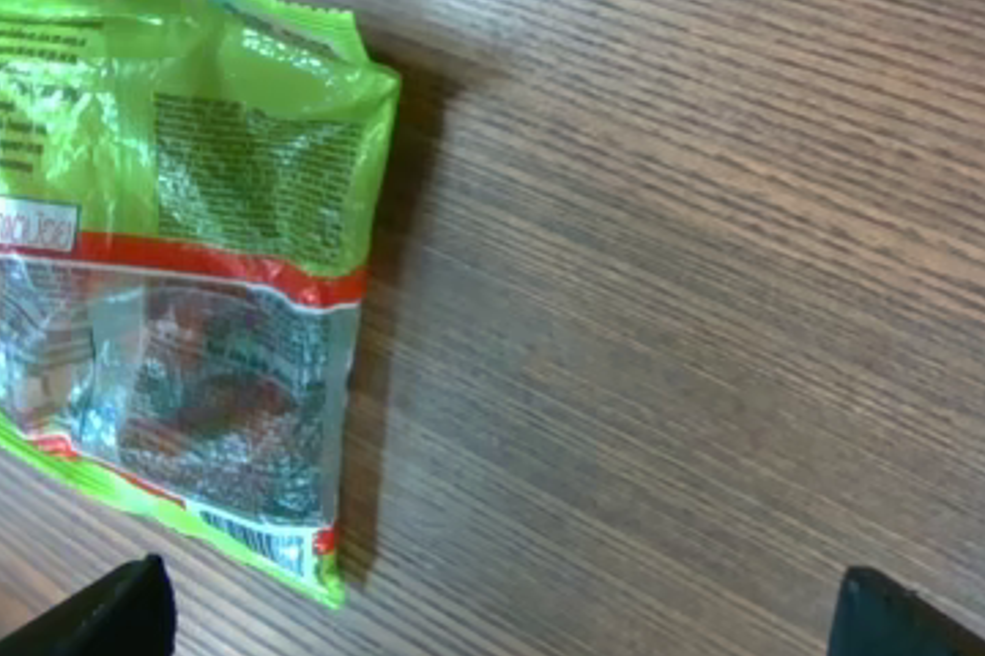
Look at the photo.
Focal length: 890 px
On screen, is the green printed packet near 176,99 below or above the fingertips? above
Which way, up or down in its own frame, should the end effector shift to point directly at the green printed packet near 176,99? up
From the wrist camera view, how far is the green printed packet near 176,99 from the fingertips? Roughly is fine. 16 cm
